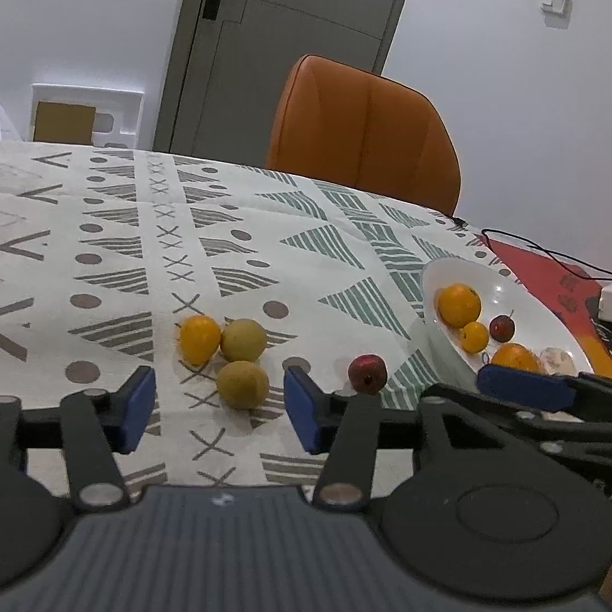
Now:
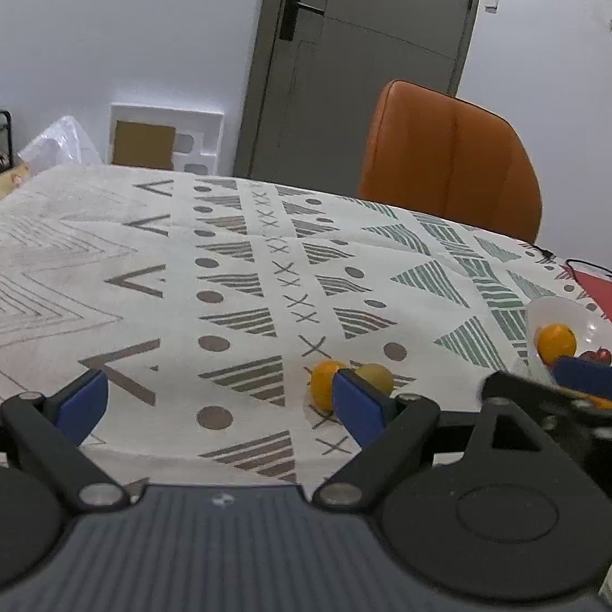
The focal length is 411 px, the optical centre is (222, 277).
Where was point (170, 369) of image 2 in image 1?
[42, 326]
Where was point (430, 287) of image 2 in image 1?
[322, 250]
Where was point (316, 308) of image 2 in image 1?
[194, 268]
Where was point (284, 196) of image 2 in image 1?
[180, 165]
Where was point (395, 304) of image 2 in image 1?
[279, 265]
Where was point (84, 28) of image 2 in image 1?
[10, 9]
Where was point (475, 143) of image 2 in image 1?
[390, 117]
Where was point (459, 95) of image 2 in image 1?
[383, 73]
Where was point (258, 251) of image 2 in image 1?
[144, 216]
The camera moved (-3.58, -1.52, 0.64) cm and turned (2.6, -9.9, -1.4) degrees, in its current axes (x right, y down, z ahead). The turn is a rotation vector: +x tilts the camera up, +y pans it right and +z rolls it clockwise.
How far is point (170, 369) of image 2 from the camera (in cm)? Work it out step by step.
Match in image 1: (42, 326)
Lens distortion: too large to triangulate
Depth ≈ 22.0 cm
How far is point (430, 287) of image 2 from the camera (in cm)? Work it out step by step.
Match in image 1: (322, 250)
Lens distortion: too large to triangulate
Depth ≈ 33.4 cm
